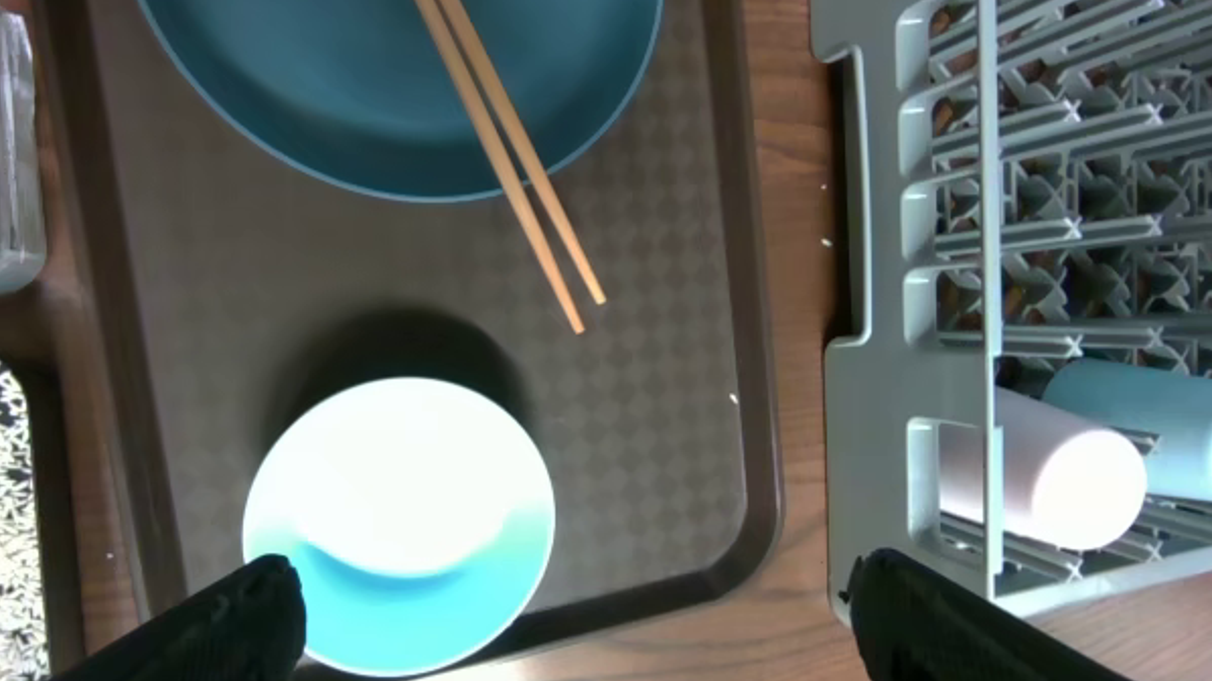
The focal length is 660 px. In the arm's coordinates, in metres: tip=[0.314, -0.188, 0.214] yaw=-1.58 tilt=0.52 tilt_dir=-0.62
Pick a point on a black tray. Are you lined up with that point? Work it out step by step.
Black tray: pixel (290, 286)
Where the gripper would land: (427, 417)
Offset right in the picture ≈ -0.057 m
Offset up in the picture ≈ 0.056 m
Picture right, in the arm's axes = (cos(yaw), sin(yaw)) = (cos(-1.58), sin(-1.58)) = (-0.009, -1.000)
Picture up, in the arm's axes = (-sin(yaw), cos(yaw)) = (1.000, -0.009)
Move = offset right × picture right + offset up × picture up = -0.057 × (-0.009, -1.000) + 0.056 × (1.000, -0.009) = (0.057, 0.056) m
Goal = tip + move = (0.314, -0.188) + (0.057, 0.056) = (0.371, -0.132) m
Length of the move = √(0.057² + 0.056²) = 0.080 m
Lined up (within 0.02 m)? 0.080 ≥ 0.02, so no
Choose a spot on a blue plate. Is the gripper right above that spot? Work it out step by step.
Blue plate: pixel (313, 61)
Where the gripper would land: (427, 417)
Offset right in the picture ≈ -0.046 m
Offset up in the picture ≈ 0.153 m
Picture right, in the arm's axes = (cos(yaw), sin(yaw)) = (cos(-1.58), sin(-1.58)) = (-0.009, -1.000)
Picture up, in the arm's axes = (-sin(yaw), cos(yaw)) = (1.000, -0.009)
Move = offset right × picture right + offset up × picture up = -0.046 × (-0.009, -1.000) + 0.153 × (1.000, -0.009) = (0.153, 0.045) m
Goal = tip + move = (0.314, -0.188) + (0.153, 0.045) = (0.467, -0.143) m
Length of the move = √(0.153² + 0.045²) = 0.159 m
Lined up (within 0.02 m)? 0.159 ≥ 0.02, so no
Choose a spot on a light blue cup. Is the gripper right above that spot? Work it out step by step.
Light blue cup: pixel (1142, 398)
Where the gripper would land: (427, 417)
Offset right in the picture ≈ 0.369 m
Offset up in the picture ≈ 0.003 m
Picture right, in the arm's axes = (cos(yaw), sin(yaw)) = (cos(-1.58), sin(-1.58)) = (-0.009, -1.000)
Picture up, in the arm's axes = (-sin(yaw), cos(yaw)) = (1.000, -0.009)
Move = offset right × picture right + offset up × picture up = 0.369 × (-0.009, -1.000) + 0.003 × (1.000, -0.009) = (0.000, -0.369) m
Goal = tip + move = (0.314, -0.188) + (0.000, -0.369) = (0.314, -0.557) m
Length of the move = √(0.000² + (-0.369)²) = 0.369 m
Lined up (within 0.02 m)? 0.369 ≥ 0.02, so no
